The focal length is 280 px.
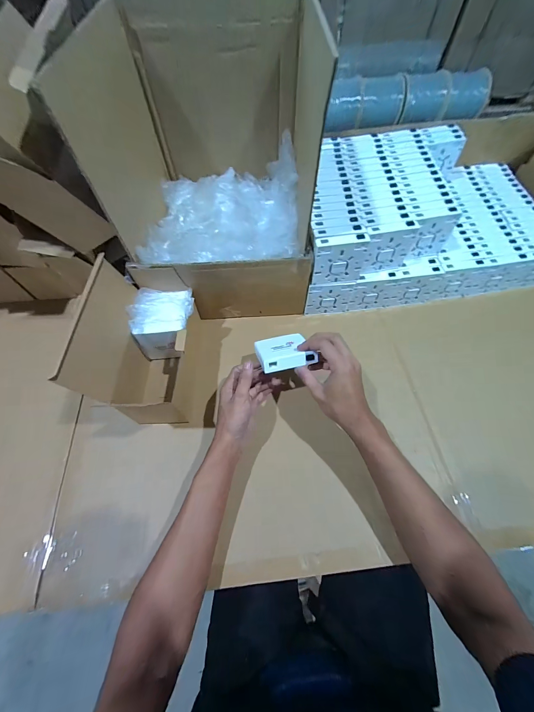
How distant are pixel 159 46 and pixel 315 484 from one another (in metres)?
0.735

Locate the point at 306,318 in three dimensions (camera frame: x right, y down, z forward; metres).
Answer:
(0.083, -0.079, 0.575)

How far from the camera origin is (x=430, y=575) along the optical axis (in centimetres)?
32.6

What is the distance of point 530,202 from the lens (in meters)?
0.607

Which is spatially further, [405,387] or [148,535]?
[405,387]

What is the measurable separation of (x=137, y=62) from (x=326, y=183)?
0.360 m

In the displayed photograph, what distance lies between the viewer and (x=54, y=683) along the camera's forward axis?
90.4 centimetres

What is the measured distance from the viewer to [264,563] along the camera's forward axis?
0.384m

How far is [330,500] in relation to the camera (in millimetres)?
416

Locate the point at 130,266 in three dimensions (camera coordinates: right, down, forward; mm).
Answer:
(-222, -146, 448)

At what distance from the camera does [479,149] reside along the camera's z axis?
0.671 meters

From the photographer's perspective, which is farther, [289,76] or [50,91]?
[289,76]

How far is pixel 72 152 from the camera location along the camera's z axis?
305 millimetres

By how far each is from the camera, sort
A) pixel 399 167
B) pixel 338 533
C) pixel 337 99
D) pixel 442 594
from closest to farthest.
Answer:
pixel 442 594 → pixel 338 533 → pixel 399 167 → pixel 337 99

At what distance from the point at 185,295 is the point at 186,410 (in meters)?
0.202

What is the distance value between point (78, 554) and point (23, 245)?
0.459 m

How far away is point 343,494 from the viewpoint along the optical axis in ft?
1.359

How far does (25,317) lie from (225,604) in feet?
2.245

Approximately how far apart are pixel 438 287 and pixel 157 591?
0.668 m

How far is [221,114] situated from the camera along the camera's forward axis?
0.524m

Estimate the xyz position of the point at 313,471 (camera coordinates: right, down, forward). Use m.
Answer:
(0.074, 0.183, 0.436)

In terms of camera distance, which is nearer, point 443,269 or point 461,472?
point 461,472

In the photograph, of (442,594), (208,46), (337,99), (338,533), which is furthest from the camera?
(337,99)
